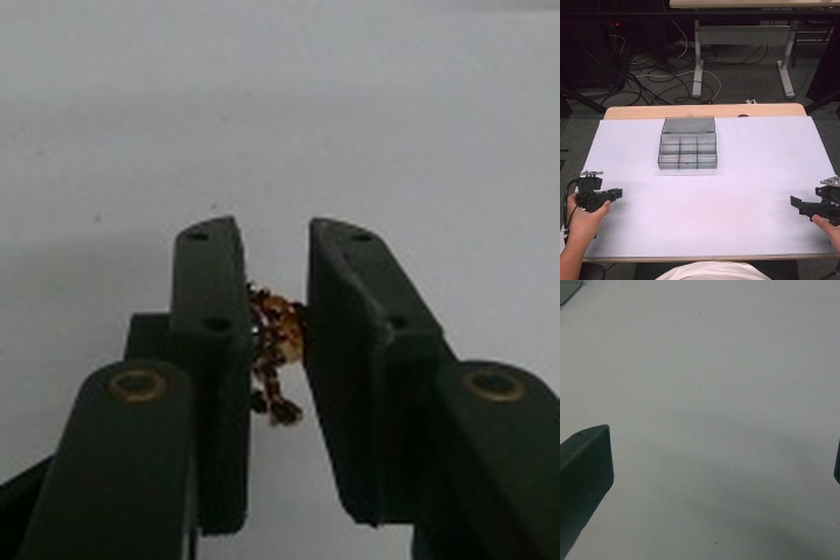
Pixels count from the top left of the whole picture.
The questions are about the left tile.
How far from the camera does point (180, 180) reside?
0.15m

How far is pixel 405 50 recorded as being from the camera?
17.9cm

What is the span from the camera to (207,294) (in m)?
0.09

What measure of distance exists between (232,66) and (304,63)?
0.059 ft

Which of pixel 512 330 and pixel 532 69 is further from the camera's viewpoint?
pixel 532 69

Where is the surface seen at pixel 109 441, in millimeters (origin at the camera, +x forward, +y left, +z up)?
(65, 16, -15)

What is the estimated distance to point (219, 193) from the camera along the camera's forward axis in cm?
15.1

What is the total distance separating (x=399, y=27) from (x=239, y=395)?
131 mm

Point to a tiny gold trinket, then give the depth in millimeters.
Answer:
(278, 350), 104 millimeters

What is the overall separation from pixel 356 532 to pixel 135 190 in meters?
0.08

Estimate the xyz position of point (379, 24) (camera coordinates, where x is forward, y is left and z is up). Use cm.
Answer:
(17.9, -2.4, 6.4)

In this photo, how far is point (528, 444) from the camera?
69 mm

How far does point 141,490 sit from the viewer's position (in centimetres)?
5.9

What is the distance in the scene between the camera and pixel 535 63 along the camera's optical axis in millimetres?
192

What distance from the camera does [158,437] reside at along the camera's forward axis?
6.6 cm

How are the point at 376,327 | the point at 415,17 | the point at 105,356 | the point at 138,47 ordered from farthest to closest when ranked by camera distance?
the point at 415,17 → the point at 138,47 → the point at 105,356 → the point at 376,327

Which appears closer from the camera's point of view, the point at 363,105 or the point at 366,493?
the point at 366,493

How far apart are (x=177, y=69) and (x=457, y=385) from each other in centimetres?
10.7
